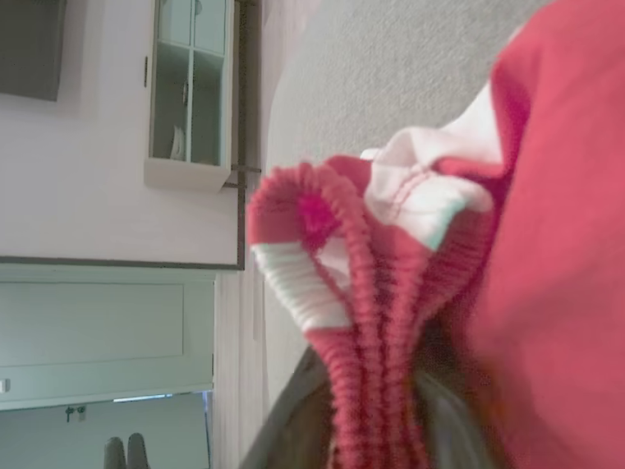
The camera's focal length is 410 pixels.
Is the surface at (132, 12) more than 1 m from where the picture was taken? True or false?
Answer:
True
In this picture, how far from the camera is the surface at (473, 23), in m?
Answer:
Approx. 0.159 m
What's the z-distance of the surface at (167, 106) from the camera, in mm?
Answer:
Approx. 2107 mm
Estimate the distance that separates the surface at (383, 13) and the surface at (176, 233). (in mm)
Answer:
Approx. 2122 mm
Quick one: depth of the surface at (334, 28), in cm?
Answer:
Approx. 32.5 cm
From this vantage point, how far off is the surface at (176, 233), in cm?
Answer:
Approx. 222.7 cm
